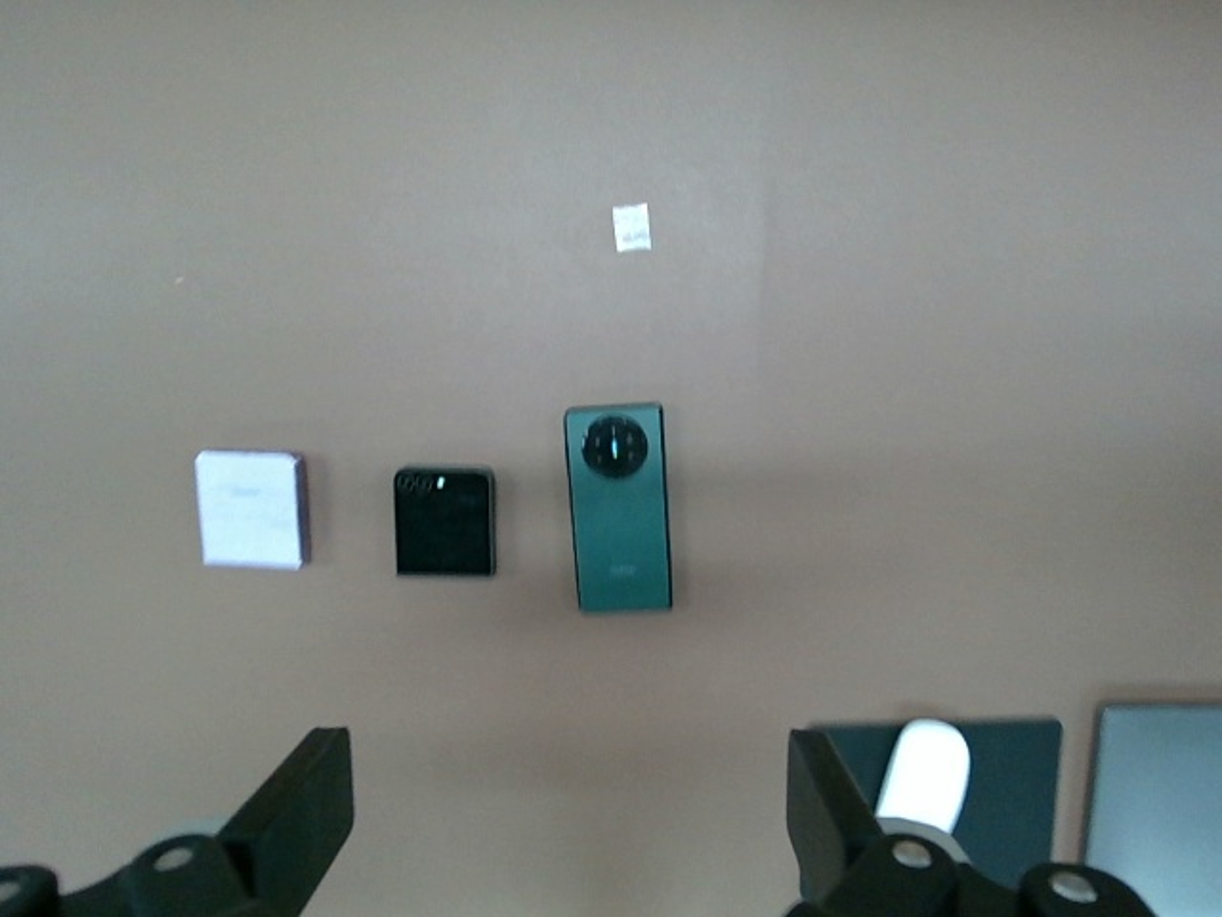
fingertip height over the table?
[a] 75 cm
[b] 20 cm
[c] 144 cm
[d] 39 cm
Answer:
d
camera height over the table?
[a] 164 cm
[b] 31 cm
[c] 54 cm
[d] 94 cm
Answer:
c
